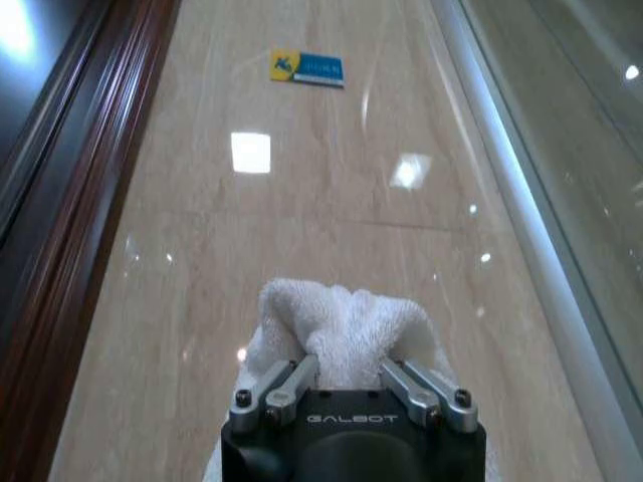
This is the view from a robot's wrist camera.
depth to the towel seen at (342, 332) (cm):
18
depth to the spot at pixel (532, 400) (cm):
33
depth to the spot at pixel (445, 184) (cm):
46
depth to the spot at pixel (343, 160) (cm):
45
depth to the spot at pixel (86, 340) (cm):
30
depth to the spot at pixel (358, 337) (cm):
18
